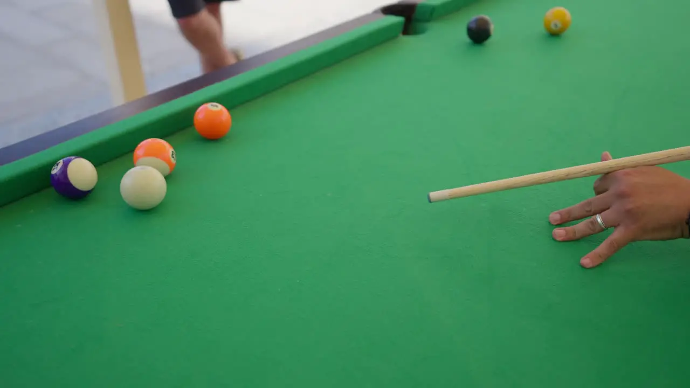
Does a 9.6 centimeters opening suffice to grasp the white cue ball at (143, 188) across its width?
Yes
open gripper how much for the purple striped billiard ball at (74, 177)?
Approx. 5.7 centimeters
what is distance of the white cue ball at (143, 188) to the camera
Approx. 99.4 centimeters
